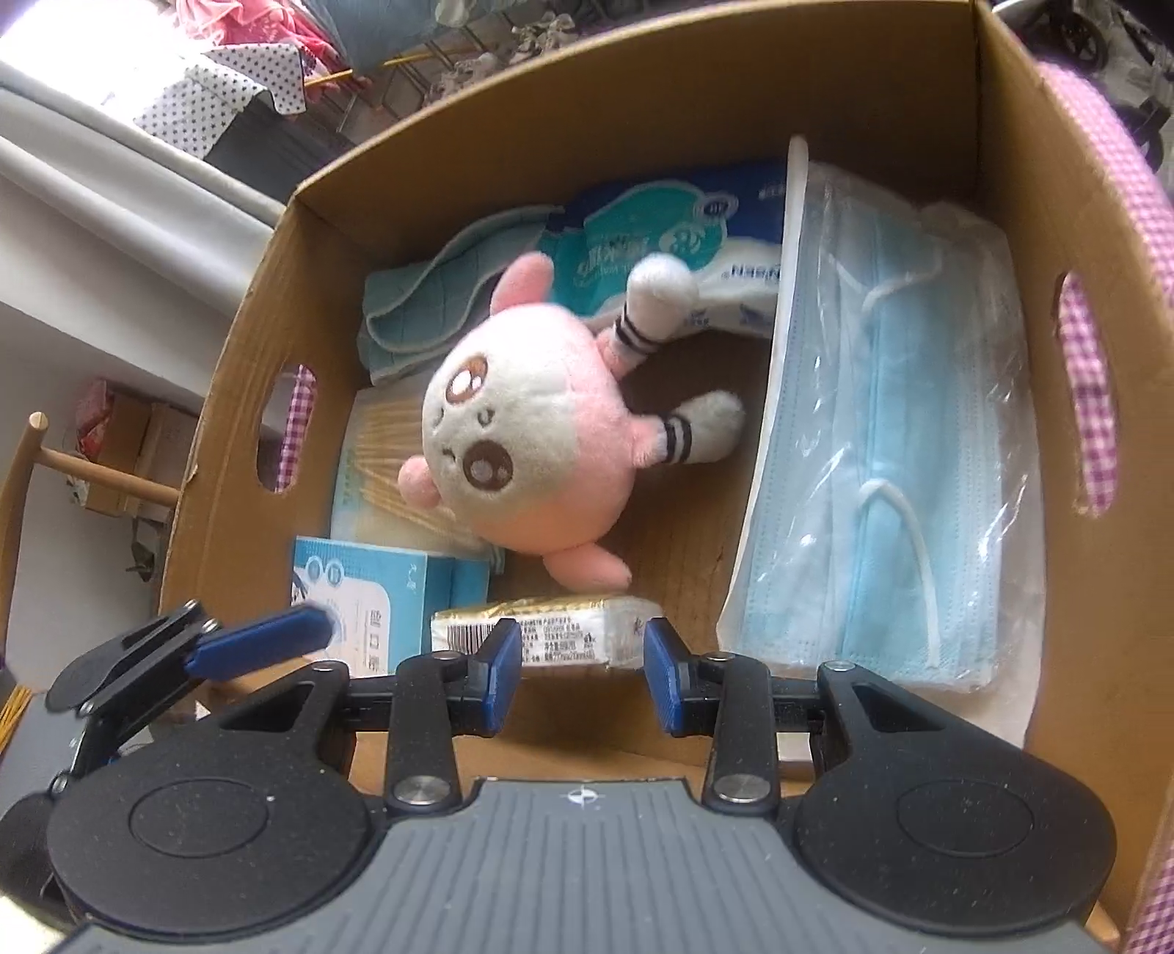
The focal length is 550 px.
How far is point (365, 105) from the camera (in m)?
1.418
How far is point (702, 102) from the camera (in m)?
0.174
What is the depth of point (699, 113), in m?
0.180
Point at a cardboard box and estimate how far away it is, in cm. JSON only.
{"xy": [923, 97], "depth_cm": 13.6}
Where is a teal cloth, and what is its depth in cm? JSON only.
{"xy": [417, 306], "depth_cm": 28.6}
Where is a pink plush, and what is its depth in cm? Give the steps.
Pixel: (536, 448)
Edges: (493, 542), (684, 264)
Size in the image = sqrt((684 - 493)^2 + (542 - 264)^2) = 337 px
True size: about 11.9 cm
Depth = focal length * true size / size in the image = 550 * 11.9 / 337 = 19.4 cm
